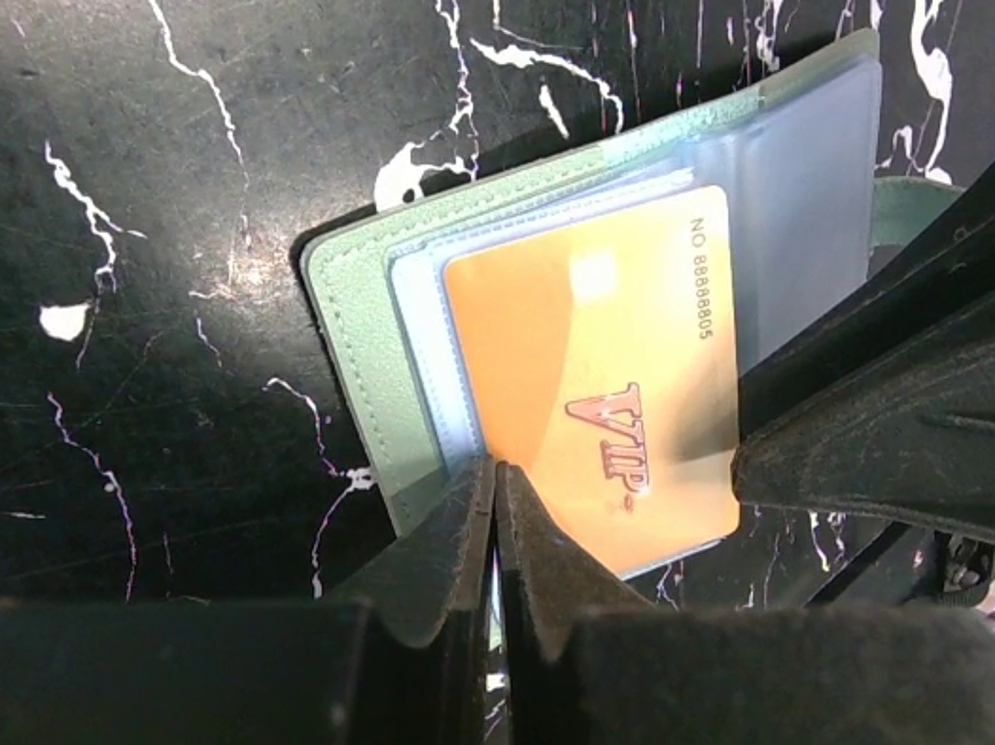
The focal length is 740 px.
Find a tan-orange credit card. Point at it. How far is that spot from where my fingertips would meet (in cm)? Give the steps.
Where the fingertips would meet: pixel (493, 478), depth ~ 14.9 cm
Tan-orange credit card: pixel (594, 324), depth ~ 13.8 cm
Ahead = object depth - fingertip depth = 13.8 - 14.9 = -1.1 cm
Right of the fingertips ~ 1.9 cm
Down from the fingertips ~ -3.0 cm
Total distance = sqrt(ahead**2 + right**2 + down**2) = sqrt((-1.1)**2 + 1.9**2 + (-3.0)**2) = 3.7 cm
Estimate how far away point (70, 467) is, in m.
0.109
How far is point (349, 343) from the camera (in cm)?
12.5
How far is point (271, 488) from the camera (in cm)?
12.9
